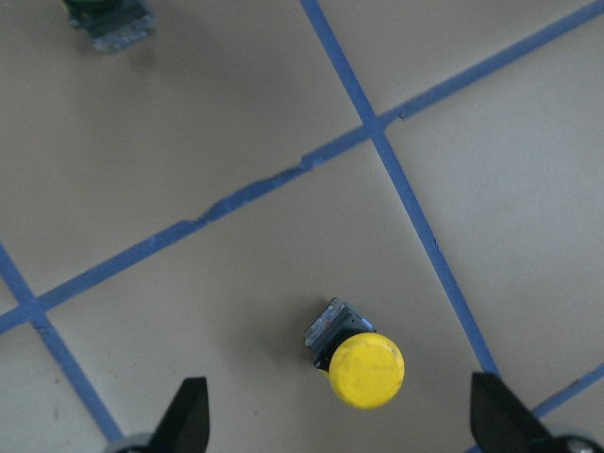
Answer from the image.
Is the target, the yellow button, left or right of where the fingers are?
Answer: I'd say right.
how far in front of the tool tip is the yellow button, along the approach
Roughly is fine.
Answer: I'd say 2 inches.
